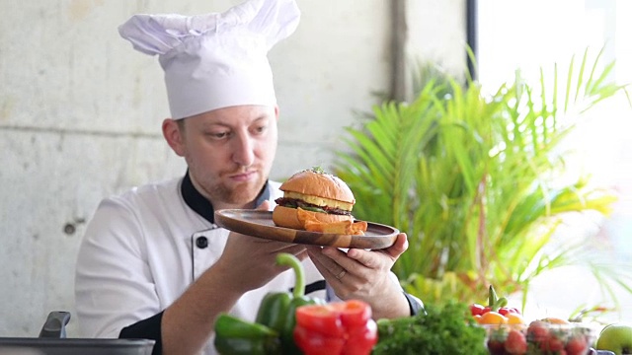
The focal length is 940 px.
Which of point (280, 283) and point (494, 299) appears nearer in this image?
point (494, 299)

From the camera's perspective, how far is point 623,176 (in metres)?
4.39

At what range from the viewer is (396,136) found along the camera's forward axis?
4402 millimetres

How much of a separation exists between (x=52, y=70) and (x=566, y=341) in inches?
122

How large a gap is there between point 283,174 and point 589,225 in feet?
4.92

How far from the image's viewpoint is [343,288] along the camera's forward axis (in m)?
2.21

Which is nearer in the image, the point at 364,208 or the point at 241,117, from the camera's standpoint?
the point at 241,117

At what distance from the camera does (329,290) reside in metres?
2.83

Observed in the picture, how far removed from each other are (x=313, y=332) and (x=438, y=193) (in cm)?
317

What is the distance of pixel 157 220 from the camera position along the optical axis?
2926 millimetres

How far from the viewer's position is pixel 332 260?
2.17 meters

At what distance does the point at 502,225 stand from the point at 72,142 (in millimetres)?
1942

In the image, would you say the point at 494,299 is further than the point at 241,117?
No

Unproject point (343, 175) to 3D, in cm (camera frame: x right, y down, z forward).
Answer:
(13, -1, 455)

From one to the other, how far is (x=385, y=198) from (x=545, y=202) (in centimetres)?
73

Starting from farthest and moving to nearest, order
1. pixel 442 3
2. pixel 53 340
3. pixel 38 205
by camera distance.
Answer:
1. pixel 442 3
2. pixel 38 205
3. pixel 53 340

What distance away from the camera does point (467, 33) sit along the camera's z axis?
5188 millimetres

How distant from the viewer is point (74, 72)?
416 centimetres

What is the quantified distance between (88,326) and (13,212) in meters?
1.45

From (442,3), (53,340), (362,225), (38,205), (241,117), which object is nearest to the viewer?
(53,340)

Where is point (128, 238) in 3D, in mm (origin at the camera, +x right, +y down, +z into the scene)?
(-566, 184, 2855)

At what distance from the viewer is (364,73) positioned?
5055 millimetres

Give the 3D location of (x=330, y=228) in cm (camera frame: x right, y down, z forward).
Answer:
(3, 12, 215)
